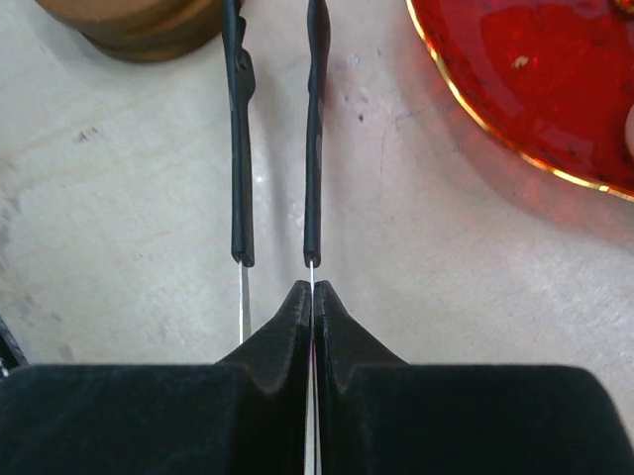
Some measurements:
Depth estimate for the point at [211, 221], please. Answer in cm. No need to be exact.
22 cm
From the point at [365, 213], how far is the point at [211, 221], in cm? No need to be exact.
8 cm
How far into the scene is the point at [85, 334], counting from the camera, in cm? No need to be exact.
21 cm
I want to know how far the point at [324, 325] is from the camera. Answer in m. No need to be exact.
0.10 m
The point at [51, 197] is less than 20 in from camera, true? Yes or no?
yes
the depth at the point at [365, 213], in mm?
209 mm
